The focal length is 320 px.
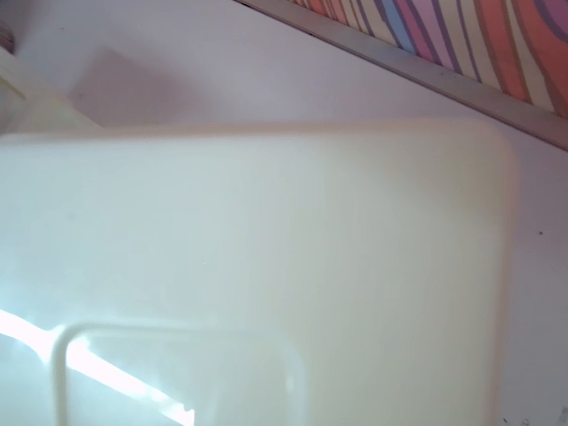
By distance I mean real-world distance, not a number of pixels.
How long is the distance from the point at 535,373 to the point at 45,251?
0.303 metres

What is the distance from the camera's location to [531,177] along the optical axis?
280mm

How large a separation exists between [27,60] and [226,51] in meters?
0.236

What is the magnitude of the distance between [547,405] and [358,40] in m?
0.311

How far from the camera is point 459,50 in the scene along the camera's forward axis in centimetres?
30.7

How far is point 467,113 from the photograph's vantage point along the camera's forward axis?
297 millimetres

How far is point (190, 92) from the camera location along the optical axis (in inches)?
12.32

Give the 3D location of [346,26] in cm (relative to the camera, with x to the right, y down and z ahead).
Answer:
(5.9, -17.1, 34.0)

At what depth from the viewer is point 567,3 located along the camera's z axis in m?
0.244

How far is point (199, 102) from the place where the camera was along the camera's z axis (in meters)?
0.310

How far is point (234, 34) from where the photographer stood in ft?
1.081

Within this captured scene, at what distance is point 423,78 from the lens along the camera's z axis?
31.6 centimetres

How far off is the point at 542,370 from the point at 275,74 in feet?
0.988

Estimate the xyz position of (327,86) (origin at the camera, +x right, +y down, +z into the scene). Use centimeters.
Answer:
(3.6, -10.8, 31.0)

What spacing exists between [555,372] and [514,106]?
0.198m

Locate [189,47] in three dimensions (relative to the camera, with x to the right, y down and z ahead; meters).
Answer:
(-0.100, -0.159, 0.328)

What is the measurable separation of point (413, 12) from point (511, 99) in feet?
0.359

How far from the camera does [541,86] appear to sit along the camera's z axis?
0.966 ft
